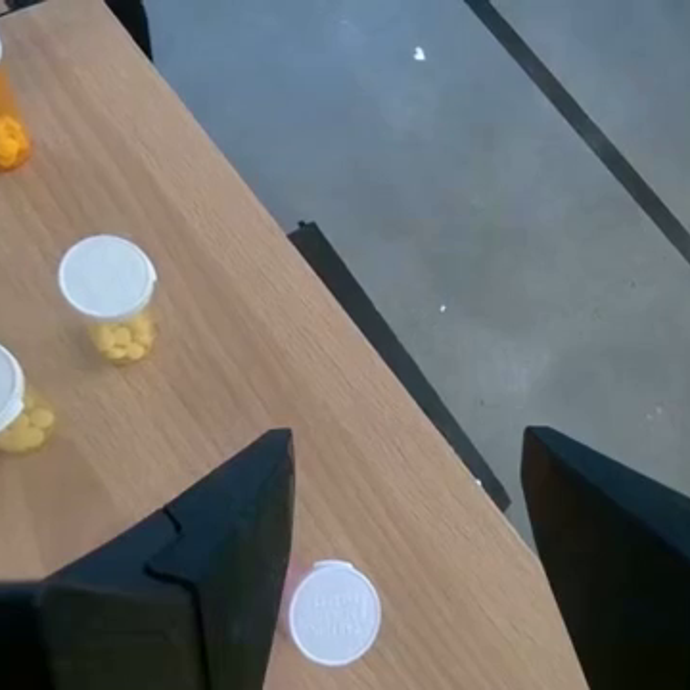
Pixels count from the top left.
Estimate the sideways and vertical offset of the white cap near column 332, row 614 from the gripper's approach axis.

1.8cm left, then 7.3cm down

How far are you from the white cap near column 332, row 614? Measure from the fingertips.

approx. 8.4cm

